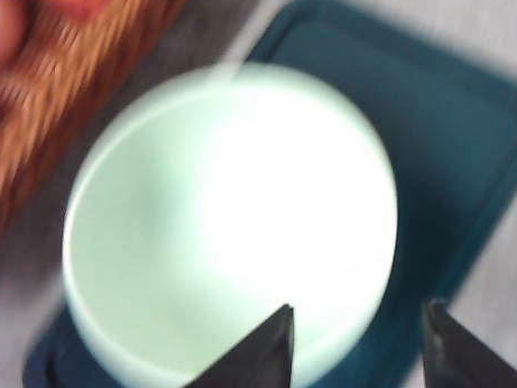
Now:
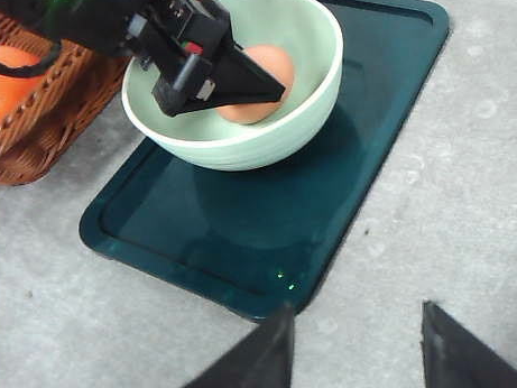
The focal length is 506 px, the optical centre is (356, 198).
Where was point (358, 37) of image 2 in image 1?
[415, 120]
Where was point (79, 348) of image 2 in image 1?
out of view
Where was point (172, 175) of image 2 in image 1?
hidden
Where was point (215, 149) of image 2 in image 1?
out of view
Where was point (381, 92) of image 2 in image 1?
[435, 233]
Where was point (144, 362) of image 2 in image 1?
out of view
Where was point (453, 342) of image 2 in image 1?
on the gripper
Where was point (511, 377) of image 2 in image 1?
on the gripper
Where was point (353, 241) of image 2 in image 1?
out of view
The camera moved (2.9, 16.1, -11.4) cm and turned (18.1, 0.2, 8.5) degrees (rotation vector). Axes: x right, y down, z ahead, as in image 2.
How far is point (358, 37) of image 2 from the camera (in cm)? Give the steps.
Same point in image 1: (415, 120)
Lens distortion: small
With the camera's turn undone = (415, 120) rotated by (-18.1, -0.2, -8.5) degrees = (413, 273)
Shift in y = 273 − 37 = 236 px
Pixels from centre = 273 − 198 = 75 px
Depth = (focal length × move down − pixels from centre × move ahead) / shift = (506 × 16.1 − 75 × (-11.4)) / 236 = (8146.6 − (-855)) / 236 = 9001.6 / 236 = 38.1 cm
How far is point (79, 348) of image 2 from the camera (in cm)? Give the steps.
Same point in image 1: out of view, so can't triangulate
Estimated depth ≈ 27.9 cm
